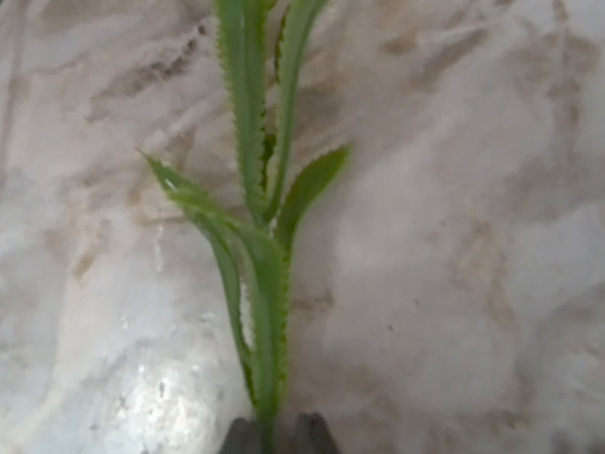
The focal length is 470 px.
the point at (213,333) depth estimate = 10.3 centimeters
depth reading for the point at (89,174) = 10.4 centimeters
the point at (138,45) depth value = 10.2 centimeters
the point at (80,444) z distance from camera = 10.6 centimeters
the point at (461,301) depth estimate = 9.9 centimeters
